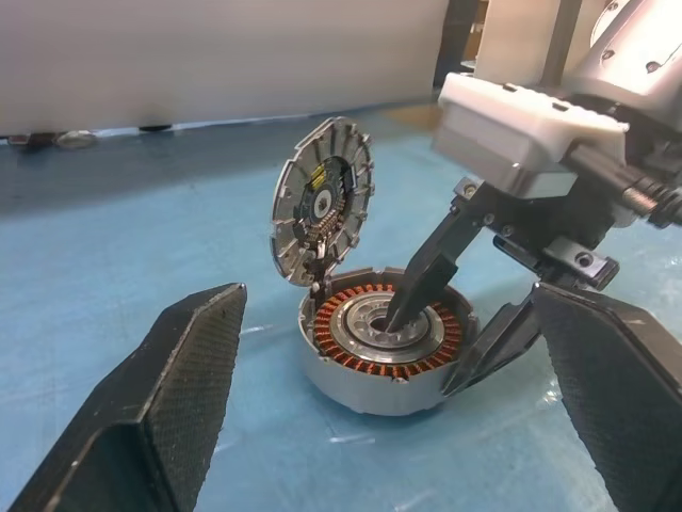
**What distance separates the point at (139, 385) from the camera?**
~6.4 cm.

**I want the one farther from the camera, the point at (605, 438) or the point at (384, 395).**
The point at (384, 395).

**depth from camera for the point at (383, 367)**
~19.7 cm.

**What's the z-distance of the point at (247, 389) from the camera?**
~21.6 cm.

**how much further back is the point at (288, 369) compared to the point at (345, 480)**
~5.3 cm.

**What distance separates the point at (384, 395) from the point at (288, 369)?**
~6.3 cm.

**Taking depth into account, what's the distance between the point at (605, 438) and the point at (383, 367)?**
~12.6 cm.

